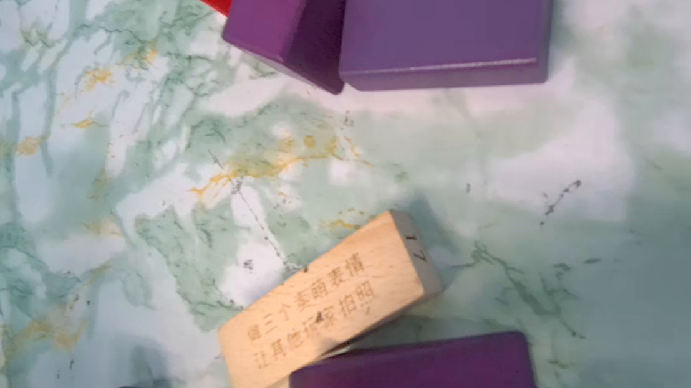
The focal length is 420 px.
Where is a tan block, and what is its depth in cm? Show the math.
Pixel: (376, 274)
Endpoints: (302, 269), (343, 344)
Apparent size = √((343 - 302)² + (344 - 269)²) = 85 px
Actual size ≈ 2.4 cm
Depth = focal length × actual size / apparent size = 420 × 2.4 / 85 = 11.9 cm
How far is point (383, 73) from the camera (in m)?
0.126
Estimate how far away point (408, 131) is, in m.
0.136
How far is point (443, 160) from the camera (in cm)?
13.0
